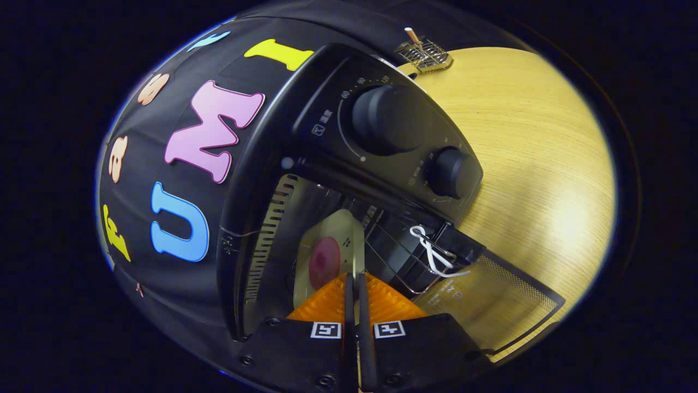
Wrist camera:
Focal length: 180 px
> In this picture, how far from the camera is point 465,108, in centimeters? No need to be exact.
19 cm
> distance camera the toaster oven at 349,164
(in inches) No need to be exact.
3 in
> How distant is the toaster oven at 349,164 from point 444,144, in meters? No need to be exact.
0.06 m
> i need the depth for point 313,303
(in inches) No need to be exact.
4 in
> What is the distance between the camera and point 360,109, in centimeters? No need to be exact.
6 cm
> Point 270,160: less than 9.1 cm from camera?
Yep
